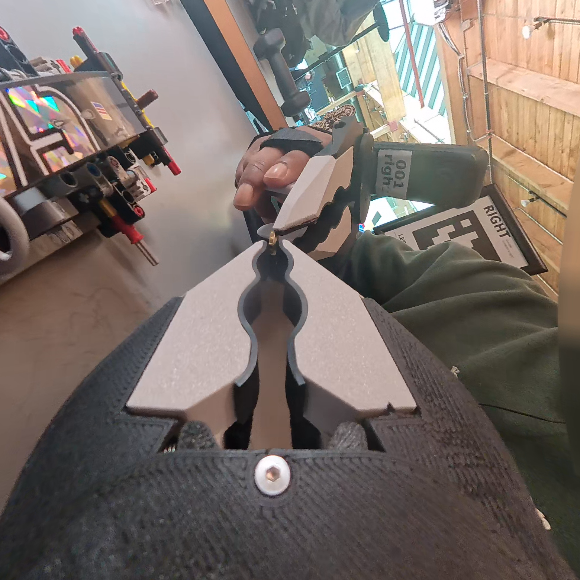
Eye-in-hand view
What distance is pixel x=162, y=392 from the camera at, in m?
0.068 meters.
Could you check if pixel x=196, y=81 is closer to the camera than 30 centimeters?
No.
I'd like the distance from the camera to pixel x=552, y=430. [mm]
264 millimeters.
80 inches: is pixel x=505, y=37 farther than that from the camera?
Yes.
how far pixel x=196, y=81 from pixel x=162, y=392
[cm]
44.5 centimeters.
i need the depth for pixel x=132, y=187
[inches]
6.0 inches.
